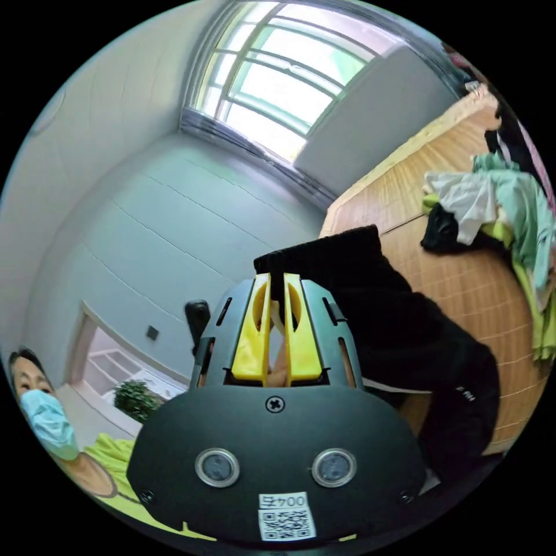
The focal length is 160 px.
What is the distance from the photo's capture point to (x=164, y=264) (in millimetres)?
1314

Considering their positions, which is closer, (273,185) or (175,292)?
(175,292)

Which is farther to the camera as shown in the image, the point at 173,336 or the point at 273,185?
the point at 273,185

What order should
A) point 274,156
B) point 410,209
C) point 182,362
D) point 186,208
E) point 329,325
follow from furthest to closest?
point 274,156 → point 186,208 → point 182,362 → point 410,209 → point 329,325

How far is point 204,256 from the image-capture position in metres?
1.508

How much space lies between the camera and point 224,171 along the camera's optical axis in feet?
6.221

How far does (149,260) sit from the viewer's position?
49.28 inches

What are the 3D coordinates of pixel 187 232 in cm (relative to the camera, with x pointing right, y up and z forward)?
(-94.8, 51.3, 149.0)

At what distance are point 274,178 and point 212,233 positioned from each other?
4.600 feet

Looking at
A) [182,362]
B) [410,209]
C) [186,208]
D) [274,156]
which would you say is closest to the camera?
[410,209]

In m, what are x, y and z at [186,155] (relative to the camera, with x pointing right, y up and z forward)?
(-1.352, 1.851, 1.710)

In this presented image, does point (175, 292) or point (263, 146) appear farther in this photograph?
point (263, 146)

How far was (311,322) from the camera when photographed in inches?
3.17

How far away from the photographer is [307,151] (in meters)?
1.766

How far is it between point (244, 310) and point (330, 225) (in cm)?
139.0

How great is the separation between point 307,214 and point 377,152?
4.358ft

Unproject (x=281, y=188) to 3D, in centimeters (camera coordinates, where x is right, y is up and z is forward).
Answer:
(4.7, 141.5, 222.5)

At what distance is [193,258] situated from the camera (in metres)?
1.456

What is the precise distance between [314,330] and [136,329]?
1.652m

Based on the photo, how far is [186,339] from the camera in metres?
1.247

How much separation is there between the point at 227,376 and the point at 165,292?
157.0cm

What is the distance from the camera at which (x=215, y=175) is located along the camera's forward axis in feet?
5.951

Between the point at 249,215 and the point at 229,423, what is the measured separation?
2.047 m
